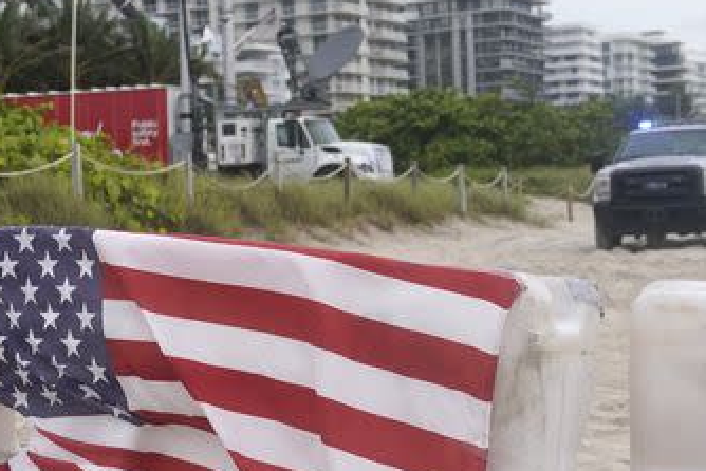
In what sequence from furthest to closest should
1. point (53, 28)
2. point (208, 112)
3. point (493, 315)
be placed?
1. point (53, 28)
2. point (208, 112)
3. point (493, 315)

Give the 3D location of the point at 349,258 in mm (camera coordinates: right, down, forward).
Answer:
(-9, 55, 3377)

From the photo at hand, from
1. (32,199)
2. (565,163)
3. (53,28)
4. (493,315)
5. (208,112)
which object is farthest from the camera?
(565,163)

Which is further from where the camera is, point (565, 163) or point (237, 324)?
point (565, 163)

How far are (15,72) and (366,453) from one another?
1715 inches

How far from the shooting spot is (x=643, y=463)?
3402mm

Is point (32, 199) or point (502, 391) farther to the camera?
point (32, 199)

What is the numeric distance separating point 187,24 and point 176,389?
26353 millimetres

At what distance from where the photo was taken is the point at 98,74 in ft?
161

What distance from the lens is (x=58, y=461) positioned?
376 cm

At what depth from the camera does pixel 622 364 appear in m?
9.08

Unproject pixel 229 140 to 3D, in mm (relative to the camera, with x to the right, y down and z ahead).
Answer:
(-2682, -2062, 31176)

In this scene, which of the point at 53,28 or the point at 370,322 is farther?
the point at 53,28

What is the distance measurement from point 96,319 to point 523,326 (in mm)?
1168

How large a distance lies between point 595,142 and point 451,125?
742cm

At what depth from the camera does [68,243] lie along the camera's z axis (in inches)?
150

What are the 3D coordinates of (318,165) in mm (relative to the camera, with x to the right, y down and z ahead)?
(-731, -1426, 29730)

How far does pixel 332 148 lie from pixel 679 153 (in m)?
11.8

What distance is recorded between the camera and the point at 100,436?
3767mm

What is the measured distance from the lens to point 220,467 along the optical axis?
356cm

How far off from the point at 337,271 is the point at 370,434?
1.28ft

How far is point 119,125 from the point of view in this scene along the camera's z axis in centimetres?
3350

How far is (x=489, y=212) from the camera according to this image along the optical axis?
2649 centimetres
